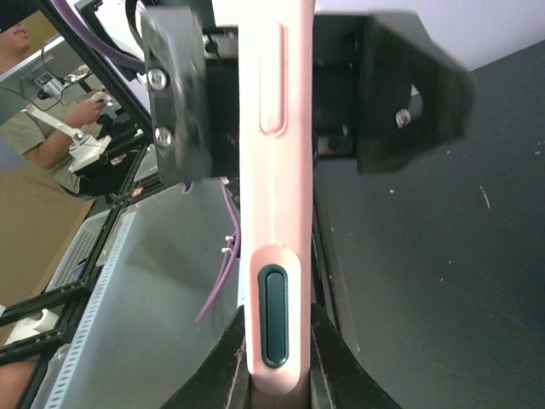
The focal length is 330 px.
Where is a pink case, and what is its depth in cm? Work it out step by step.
Position in the image: (275, 29)
Edge pixels: (241, 200), (311, 201)
Apparent size = √((311 − 241)² + (201 − 200)²) = 70 px
Actual size ≈ 1.4 cm
Distance from the camera = focal length × actual size ÷ apparent size = 330 × 1.4 ÷ 70 = 6.6 cm
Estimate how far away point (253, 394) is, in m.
0.069
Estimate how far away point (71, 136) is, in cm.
133.6
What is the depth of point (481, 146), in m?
0.516
